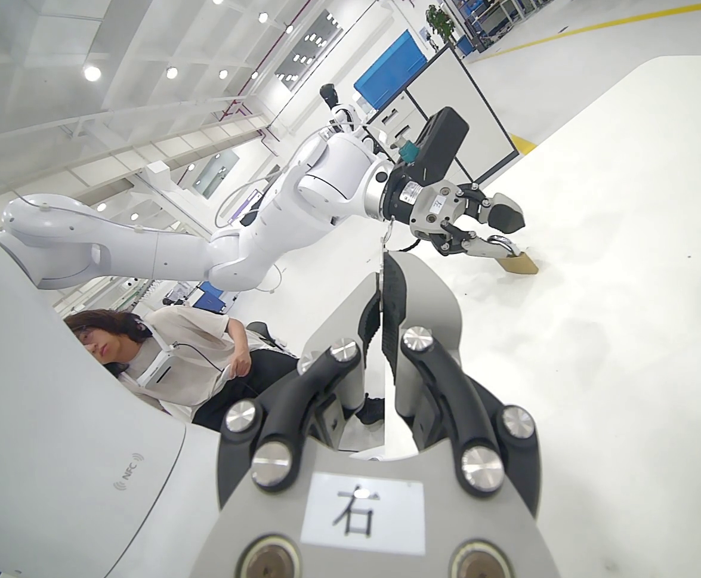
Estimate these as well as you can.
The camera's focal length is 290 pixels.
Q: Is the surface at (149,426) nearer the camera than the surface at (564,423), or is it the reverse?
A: surface at (564,423)
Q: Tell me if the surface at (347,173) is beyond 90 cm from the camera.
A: nope
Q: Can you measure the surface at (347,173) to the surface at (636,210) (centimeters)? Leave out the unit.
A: 31.8
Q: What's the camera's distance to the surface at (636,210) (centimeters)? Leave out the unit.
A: 25.3
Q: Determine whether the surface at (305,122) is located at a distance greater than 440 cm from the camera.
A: yep
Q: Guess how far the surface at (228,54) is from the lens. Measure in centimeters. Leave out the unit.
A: 449.2
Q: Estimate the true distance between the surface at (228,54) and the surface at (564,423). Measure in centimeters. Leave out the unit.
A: 633.8
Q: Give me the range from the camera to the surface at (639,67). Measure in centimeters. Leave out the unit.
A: 35.9
